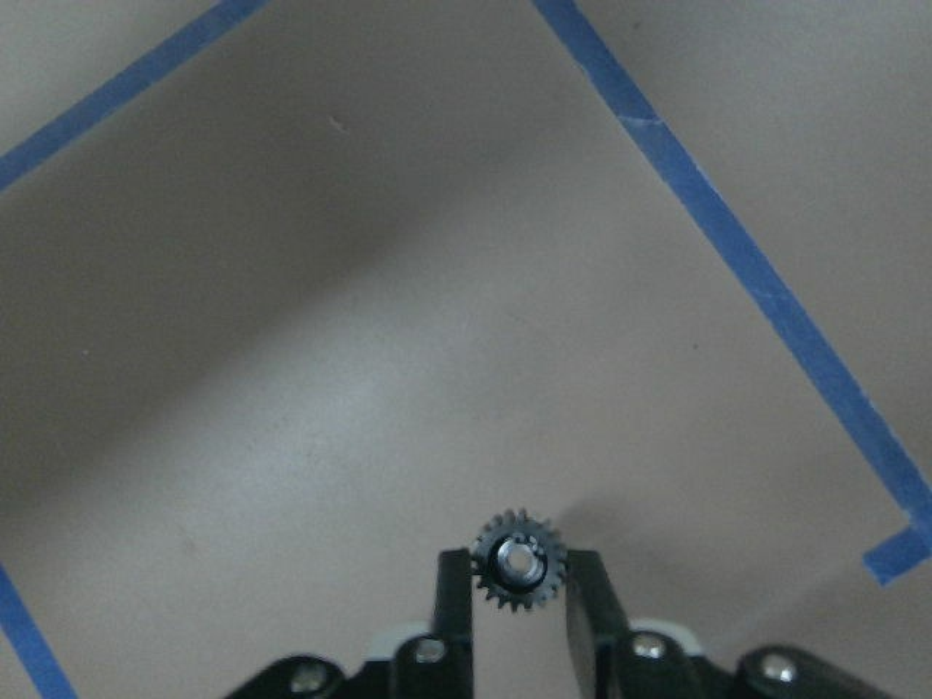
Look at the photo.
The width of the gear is 2.2 centimeters.
